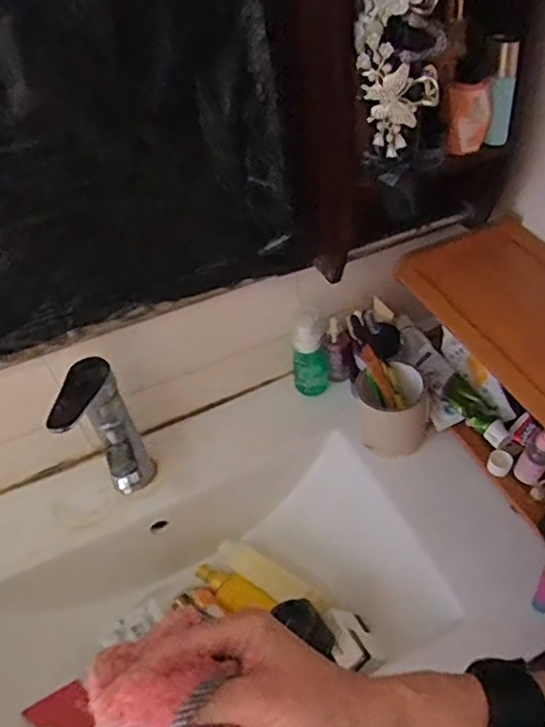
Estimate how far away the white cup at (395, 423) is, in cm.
76.6
